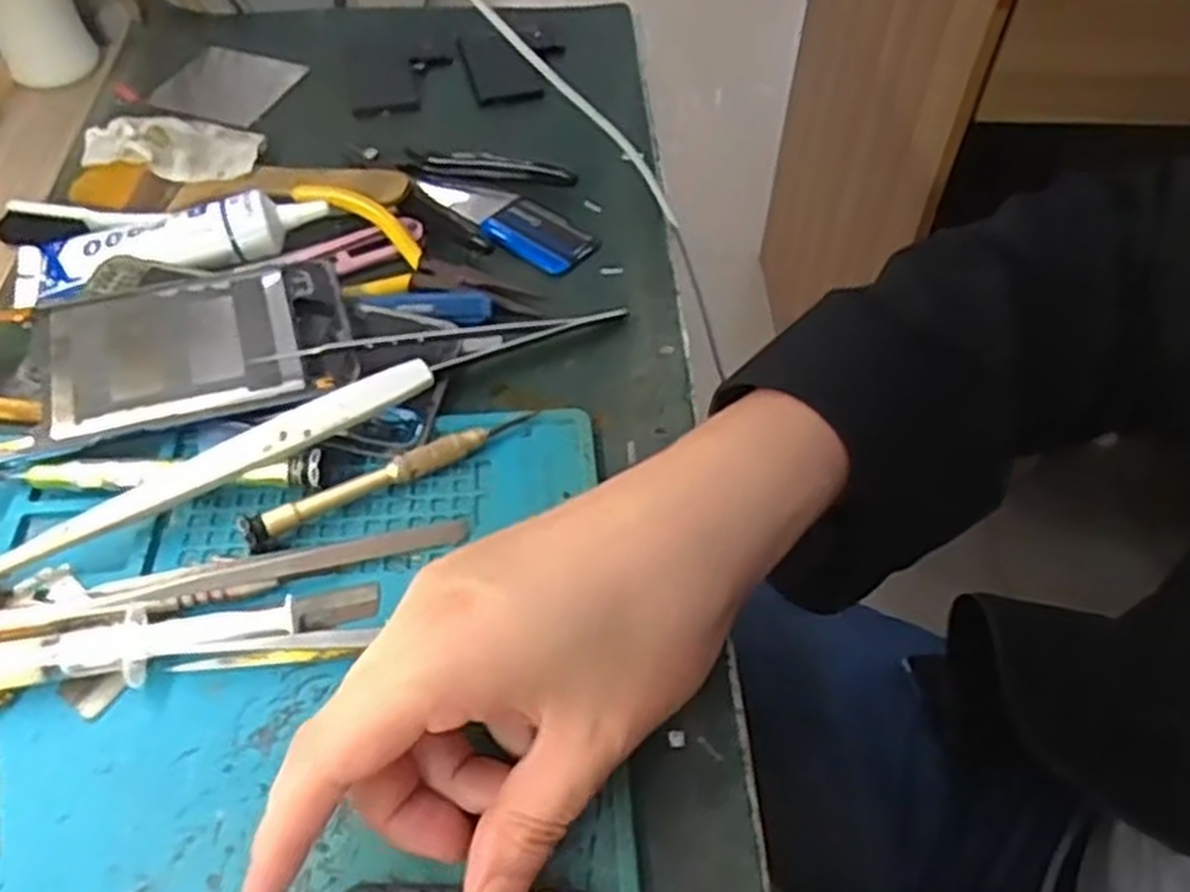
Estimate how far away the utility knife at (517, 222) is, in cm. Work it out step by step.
Edges: (420, 179), (576, 266)
Actual size parallel to the image plane ≈ 8.8 cm
Size in pixels = sqrt((576 - 420)^2 + (266 - 179)^2) = 179 px
Focal length ≈ 900 px
Depth = focal length * actual size / size in pixels = 900 * 8.8 / 179 = 44.2 cm
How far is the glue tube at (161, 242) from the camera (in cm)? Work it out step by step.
Edges: (15, 292), (339, 212)
Actual size parallel to the image plane ≈ 15.0 cm
Size in pixels = sqrt((339 - 15)^2 + (292 - 212)^2) = 334 px
Depth = focal length * actual size / size in pixels = 900 * 15.0 / 334 = 40.4 cm
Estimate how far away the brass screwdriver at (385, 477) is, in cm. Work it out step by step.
Edges: (243, 536), (533, 417)
Actual size parallel to the image plane ≈ 11.6 cm
Size in pixels = sqrt((533 - 243)^2 + (536 - 417)^2) = 313 px
Depth = focal length * actual size / size in pixels = 900 * 11.6 / 313 = 33.4 cm
